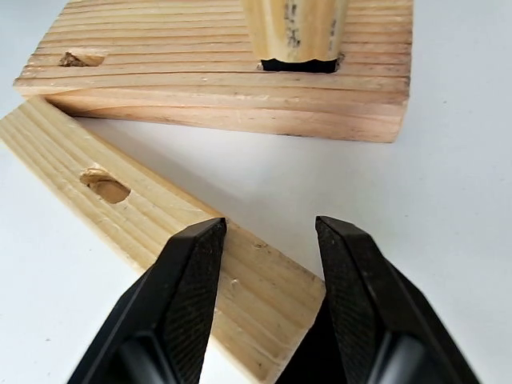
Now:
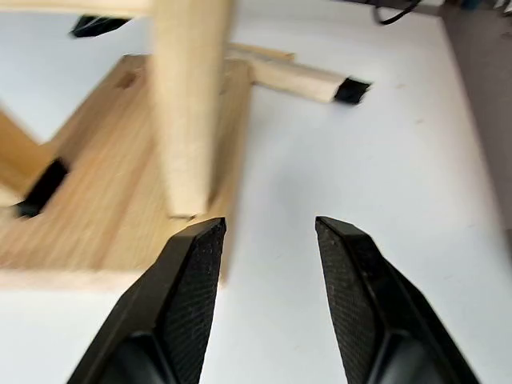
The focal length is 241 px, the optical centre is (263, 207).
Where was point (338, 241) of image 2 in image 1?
on the gripper
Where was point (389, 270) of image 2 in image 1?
on the gripper
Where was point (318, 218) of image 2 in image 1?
on the gripper
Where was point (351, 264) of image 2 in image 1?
on the gripper
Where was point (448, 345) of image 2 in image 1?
on the gripper
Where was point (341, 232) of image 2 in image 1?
on the gripper
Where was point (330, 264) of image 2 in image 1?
on the gripper
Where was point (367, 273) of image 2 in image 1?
on the gripper
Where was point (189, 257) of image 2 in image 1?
on the gripper
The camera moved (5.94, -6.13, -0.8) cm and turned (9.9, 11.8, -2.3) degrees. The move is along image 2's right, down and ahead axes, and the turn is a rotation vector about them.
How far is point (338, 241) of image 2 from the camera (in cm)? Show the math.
Same point in image 1: it moves with the camera, so can't triangulate
Estimated depth: about 7.3 cm
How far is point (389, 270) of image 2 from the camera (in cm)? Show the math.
Same point in image 1: it moves with the camera, so can't triangulate
Estimated depth: about 6.2 cm
